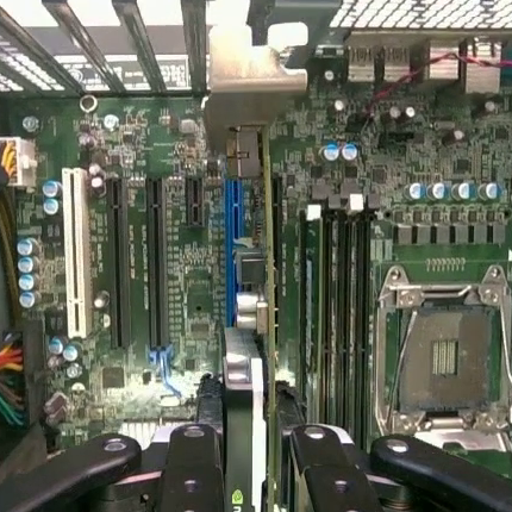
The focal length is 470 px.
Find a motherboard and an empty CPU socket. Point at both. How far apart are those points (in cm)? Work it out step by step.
Motherboard: at (176, 258), depth ≈ 25.0 cm
Empty CPU socket: at (443, 358), depth ≈ 25.8 cm
Gap in the image plane ≈ 15.7 cm
Depth gap = 25.8 − 25.0 = 0.8 cm
Straight-line distance = √(gap in the image plane² + depth gap²) = √(15.7² + 0.8²) = 15.7 cm
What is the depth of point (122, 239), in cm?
24.6
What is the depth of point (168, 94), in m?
0.242
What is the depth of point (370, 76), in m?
0.229
